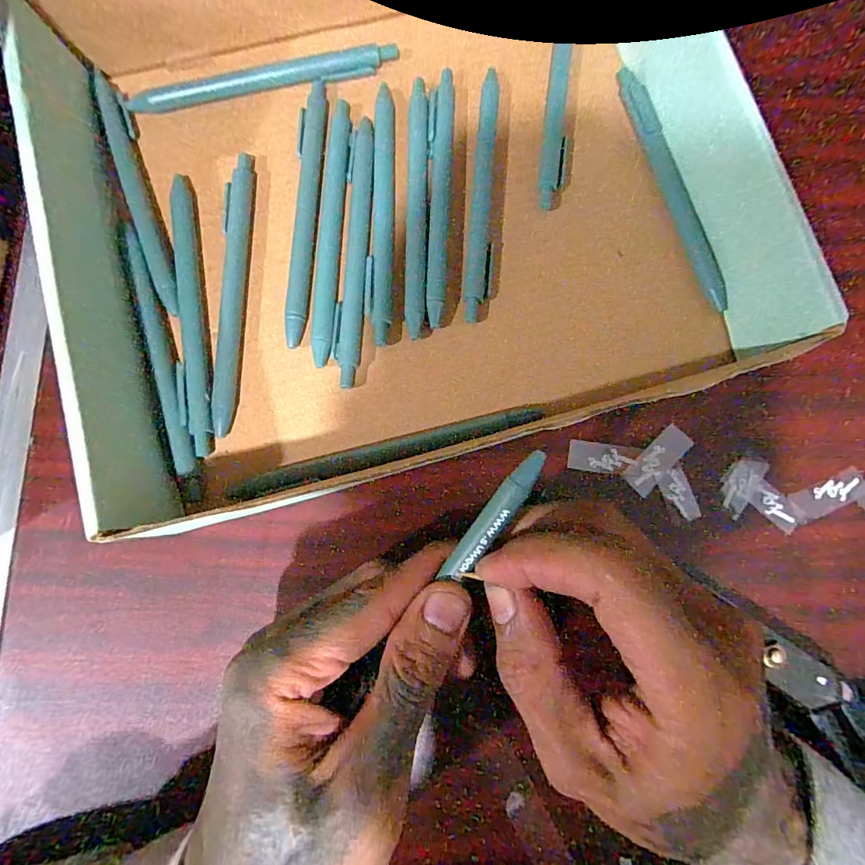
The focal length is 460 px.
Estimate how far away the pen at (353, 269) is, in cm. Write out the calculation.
Edges: (365, 118), (345, 387)
Actual size parallel to the image plane ≈ 13.7 cm
Apparent size = sqrt((365 - 345)^2 + (387 - 118)^2) = 270 px
Depth = focal length * actual size / apparent size = 460 * 13.7 / 270 = 23.3 cm
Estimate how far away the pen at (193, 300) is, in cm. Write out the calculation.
Edges: (181, 175), (204, 459)
Actual size parallel to the image plane ≈ 13.9 cm
Apparent size = sqrt((204 - 181)^2 + (459 - 175)^2) = 285 px
Depth = focal length * actual size / apparent size = 460 * 13.9 / 285 = 22.4 cm
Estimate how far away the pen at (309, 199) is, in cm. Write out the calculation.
Edges: (317, 82), (292, 349)
Actual size parallel to the image plane ≈ 13.8 cm
Apparent size = sqrt((317 - 292)^2 + (349 - 82)^2) = 268 px
Depth = focal length * actual size / apparent size = 460 * 13.8 / 268 = 23.7 cm
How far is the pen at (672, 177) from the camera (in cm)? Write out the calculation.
Edges: (621, 66), (724, 312)
Actual size parallel to the image plane ≈ 14.0 cm
Apparent size = sqrt((724 - 621)^2 + (312 - 66)^2) = 267 px
Depth = focal length * actual size / apparent size = 460 * 14.0 / 267 = 24.1 cm
